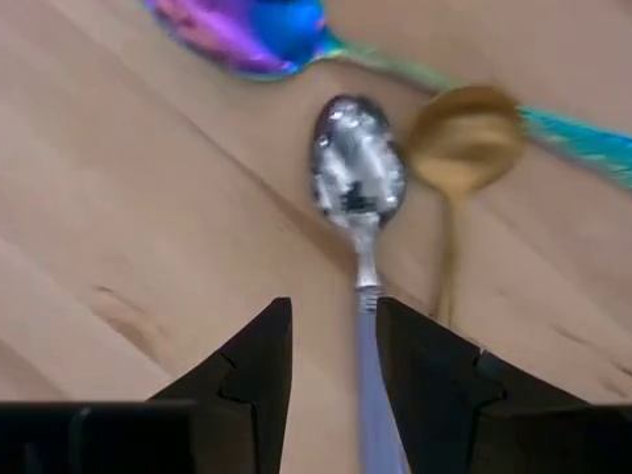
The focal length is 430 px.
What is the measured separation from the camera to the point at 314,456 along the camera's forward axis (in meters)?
0.180

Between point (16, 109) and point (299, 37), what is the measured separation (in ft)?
0.382

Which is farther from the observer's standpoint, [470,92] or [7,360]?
[7,360]

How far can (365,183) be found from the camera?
0.158 m

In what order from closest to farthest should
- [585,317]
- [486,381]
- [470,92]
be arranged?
[486,381] < [470,92] < [585,317]

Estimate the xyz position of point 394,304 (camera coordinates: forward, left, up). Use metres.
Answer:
(0.101, -0.018, -0.016)

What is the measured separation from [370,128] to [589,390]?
13.1 cm

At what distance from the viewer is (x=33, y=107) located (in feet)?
0.539

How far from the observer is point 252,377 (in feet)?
0.213

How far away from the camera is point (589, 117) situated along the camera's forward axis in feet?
0.499

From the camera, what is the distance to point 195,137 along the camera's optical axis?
6.38 inches

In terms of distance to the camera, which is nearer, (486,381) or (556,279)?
(486,381)

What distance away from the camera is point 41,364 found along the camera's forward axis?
0.596 ft

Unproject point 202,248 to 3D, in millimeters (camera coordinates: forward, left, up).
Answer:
(169, 46, -4)

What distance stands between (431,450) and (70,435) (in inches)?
2.46

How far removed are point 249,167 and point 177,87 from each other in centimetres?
4.1

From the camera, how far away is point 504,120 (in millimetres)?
146
